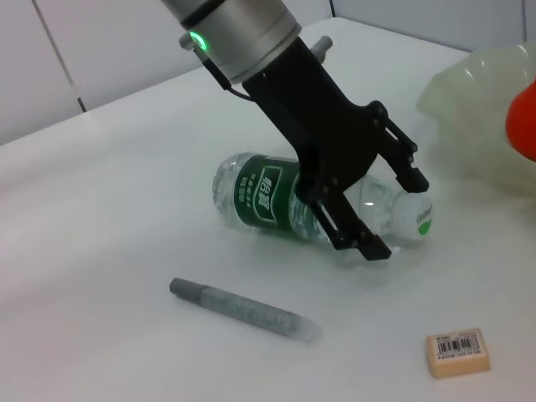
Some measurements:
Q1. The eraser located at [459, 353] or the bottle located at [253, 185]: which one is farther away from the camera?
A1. The bottle, by depth.

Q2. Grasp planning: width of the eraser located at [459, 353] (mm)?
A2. My estimate is 32mm.

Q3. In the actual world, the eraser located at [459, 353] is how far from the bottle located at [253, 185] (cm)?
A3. It comes to 20.3cm.

